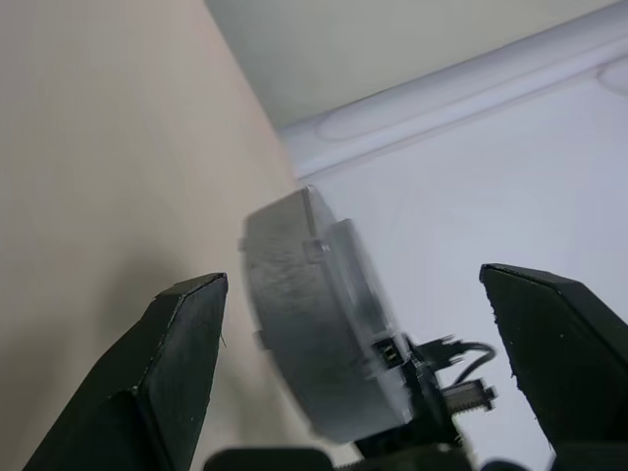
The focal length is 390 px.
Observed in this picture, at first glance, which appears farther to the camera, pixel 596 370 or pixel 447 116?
pixel 447 116

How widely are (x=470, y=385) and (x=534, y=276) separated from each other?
7.16 inches

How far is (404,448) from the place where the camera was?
0.199m

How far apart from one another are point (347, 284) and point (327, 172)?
91.1 cm

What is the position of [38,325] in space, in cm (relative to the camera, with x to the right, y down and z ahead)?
(-8.1, 2.6, 11.3)

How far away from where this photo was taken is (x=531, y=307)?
0.270 ft

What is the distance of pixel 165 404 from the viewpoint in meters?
0.065

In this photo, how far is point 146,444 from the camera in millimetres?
62

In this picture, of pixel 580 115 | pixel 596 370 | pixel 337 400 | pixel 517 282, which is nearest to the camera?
pixel 596 370

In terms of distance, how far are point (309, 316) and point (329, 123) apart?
0.960 m

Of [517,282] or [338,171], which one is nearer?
[517,282]

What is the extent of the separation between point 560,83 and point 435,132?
0.295m

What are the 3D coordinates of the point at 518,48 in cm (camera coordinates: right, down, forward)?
(47.5, -44.1, 90.2)

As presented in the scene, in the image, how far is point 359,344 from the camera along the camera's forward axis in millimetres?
109

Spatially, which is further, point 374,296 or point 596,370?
point 374,296

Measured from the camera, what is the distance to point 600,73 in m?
0.871

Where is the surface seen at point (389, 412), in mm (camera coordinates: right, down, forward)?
(23, 54, 119)

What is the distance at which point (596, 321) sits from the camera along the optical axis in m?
0.067

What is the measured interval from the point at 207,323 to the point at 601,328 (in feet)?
0.256

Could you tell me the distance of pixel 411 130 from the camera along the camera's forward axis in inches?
37.63

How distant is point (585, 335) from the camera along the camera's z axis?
0.065 m

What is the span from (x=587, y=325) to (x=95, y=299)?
0.472 ft

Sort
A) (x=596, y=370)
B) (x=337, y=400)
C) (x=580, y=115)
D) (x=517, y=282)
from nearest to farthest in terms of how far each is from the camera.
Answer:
(x=596, y=370), (x=517, y=282), (x=337, y=400), (x=580, y=115)
